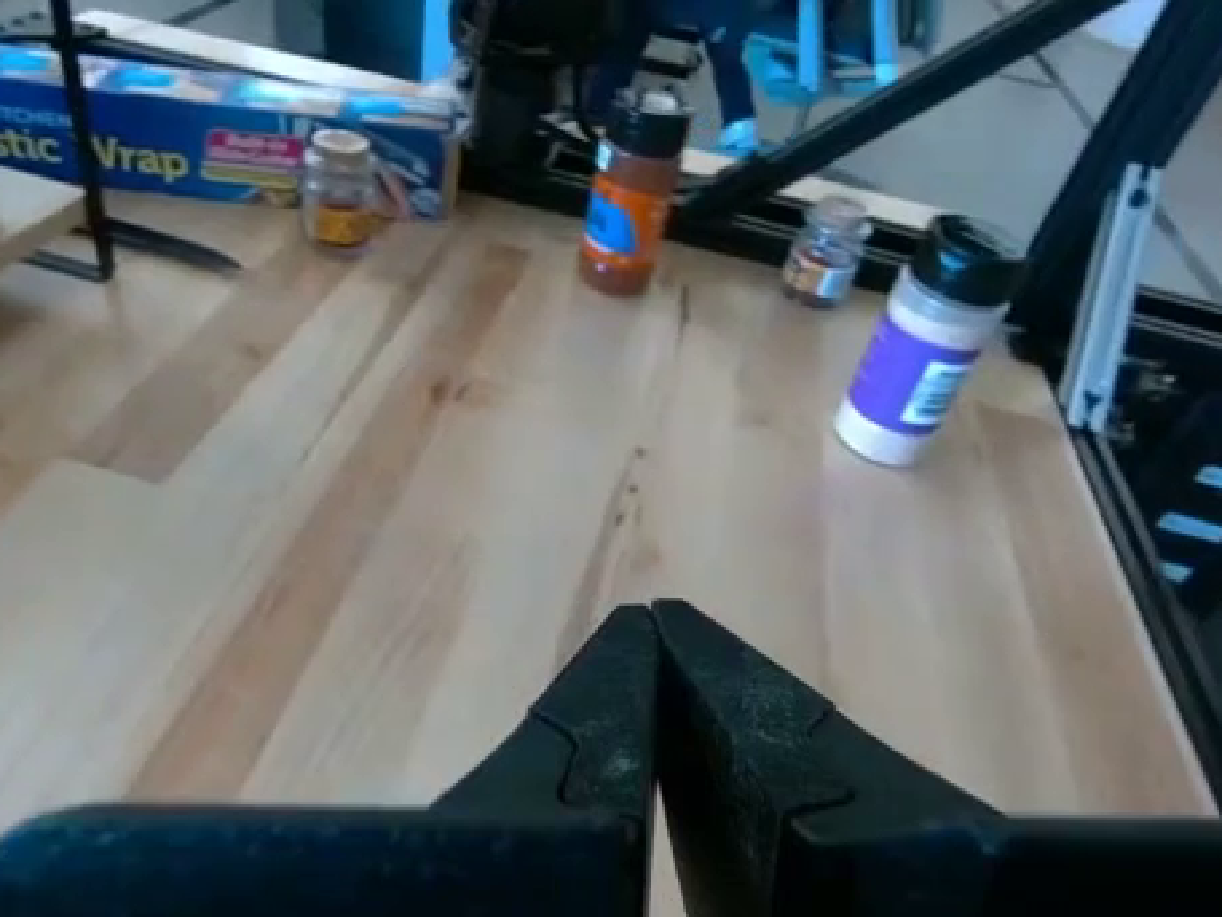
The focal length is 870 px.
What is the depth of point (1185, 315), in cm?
60.7
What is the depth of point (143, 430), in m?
0.360
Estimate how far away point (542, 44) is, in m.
0.523
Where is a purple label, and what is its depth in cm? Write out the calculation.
Location: (909, 376)
Opposite edges: (864, 354), (953, 399)
Apparent size = sqrt((953 - 864)^2 + (399 - 354)^2) = 100 px
True size: about 4.5 cm
Depth = focal length * true size / apparent size = 870 * 4.5 / 100 = 39.1 cm
